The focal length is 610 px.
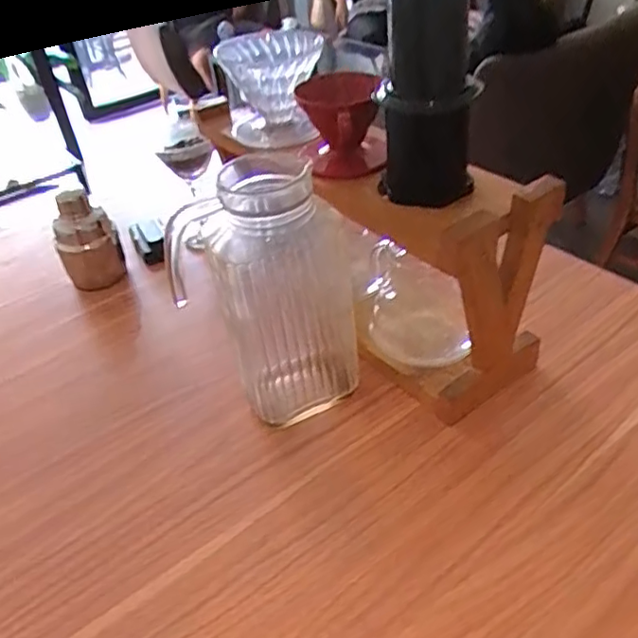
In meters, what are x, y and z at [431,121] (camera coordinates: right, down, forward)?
(0.091, -0.161, 0.500)

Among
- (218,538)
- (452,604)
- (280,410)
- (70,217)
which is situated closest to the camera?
(452,604)

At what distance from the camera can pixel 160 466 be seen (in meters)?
0.588

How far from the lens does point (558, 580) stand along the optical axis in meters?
0.464

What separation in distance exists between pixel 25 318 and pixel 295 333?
43.0 centimetres

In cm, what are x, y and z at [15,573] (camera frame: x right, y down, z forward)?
(-25.4, 21.3, 51.3)

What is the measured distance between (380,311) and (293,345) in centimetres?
13.1

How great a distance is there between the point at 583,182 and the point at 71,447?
1.829 meters

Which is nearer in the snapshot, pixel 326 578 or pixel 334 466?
pixel 326 578

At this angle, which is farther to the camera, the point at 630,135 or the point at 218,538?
the point at 630,135

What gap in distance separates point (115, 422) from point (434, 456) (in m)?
0.325

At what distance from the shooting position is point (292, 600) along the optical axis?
47.5cm

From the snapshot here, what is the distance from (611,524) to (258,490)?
11.67 inches

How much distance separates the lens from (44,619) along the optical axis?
48.1cm

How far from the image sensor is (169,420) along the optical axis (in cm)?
62.9

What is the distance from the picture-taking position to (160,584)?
49.5cm

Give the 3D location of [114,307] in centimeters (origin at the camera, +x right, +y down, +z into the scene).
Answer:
(-26.0, -1.5, 77.9)

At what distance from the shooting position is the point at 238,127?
0.705 meters

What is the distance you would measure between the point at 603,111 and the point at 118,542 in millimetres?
1807

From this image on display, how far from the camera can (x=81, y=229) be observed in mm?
778

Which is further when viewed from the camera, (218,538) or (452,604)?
(218,538)

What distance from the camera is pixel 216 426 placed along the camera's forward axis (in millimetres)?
617

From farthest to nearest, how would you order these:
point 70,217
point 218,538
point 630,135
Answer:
1. point 630,135
2. point 70,217
3. point 218,538
